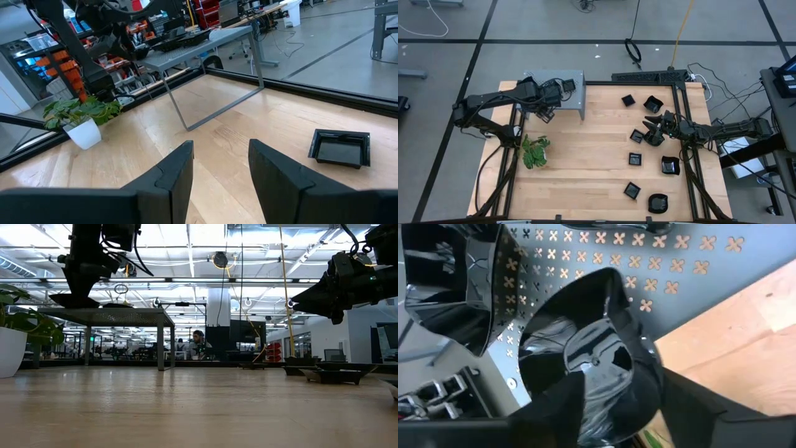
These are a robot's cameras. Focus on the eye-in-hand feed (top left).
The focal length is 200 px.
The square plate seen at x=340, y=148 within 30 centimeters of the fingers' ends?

yep

